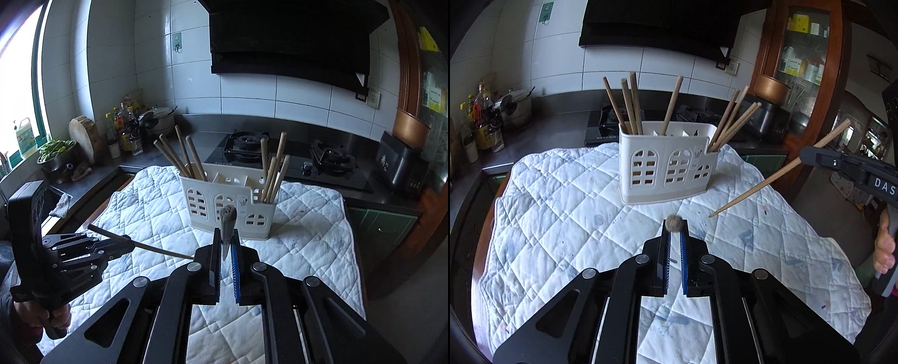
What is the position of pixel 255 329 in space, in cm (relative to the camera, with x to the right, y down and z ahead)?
(5.4, 22.9, 21.2)

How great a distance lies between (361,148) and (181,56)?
127.6 cm

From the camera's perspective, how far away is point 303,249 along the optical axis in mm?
337

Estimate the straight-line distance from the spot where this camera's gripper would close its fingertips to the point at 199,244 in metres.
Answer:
0.255

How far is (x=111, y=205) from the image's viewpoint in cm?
47.0

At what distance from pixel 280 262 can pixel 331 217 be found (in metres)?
0.212

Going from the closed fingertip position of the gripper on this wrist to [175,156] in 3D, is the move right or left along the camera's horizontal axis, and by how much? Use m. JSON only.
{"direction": "left", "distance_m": 0.083}

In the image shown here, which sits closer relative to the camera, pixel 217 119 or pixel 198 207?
pixel 198 207

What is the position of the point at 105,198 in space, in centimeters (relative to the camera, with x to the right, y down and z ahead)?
(-56.7, 3.6, 69.0)

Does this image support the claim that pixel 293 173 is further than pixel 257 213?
Yes

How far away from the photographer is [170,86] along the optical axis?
0.971 meters

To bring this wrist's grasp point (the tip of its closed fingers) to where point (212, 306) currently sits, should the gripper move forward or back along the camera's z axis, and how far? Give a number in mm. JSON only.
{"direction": "forward", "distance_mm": 121}

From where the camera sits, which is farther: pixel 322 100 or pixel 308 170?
pixel 322 100

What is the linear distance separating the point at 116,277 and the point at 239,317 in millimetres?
261

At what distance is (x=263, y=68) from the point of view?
2.359ft

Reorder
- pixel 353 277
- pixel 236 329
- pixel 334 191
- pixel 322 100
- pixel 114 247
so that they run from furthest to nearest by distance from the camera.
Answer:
pixel 322 100 > pixel 334 191 > pixel 353 277 > pixel 236 329 > pixel 114 247

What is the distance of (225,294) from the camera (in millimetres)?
270

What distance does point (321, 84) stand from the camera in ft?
2.350

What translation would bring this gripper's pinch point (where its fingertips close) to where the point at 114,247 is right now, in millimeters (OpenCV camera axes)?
(-131, 32, 39)

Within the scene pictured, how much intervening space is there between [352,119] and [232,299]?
1.100m

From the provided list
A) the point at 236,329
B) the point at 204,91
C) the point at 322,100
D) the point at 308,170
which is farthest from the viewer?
the point at 204,91

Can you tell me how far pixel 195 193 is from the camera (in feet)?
1.098

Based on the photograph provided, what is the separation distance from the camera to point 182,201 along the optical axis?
48.3cm

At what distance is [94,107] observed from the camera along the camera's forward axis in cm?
72.2

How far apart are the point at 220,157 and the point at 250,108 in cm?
43.1

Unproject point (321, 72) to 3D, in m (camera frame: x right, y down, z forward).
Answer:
(0.510, -0.613, 0.628)
